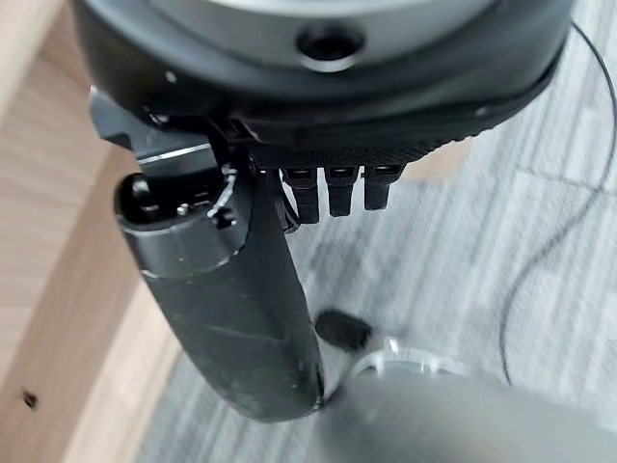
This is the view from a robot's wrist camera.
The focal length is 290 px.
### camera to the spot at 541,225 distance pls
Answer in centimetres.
51.0 centimetres

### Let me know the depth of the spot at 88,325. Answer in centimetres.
52.6 centimetres

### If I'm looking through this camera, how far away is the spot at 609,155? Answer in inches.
20.1 inches

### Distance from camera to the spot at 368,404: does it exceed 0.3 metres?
Nope

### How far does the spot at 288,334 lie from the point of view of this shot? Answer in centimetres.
8.9 centimetres

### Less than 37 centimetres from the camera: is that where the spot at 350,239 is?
Nope

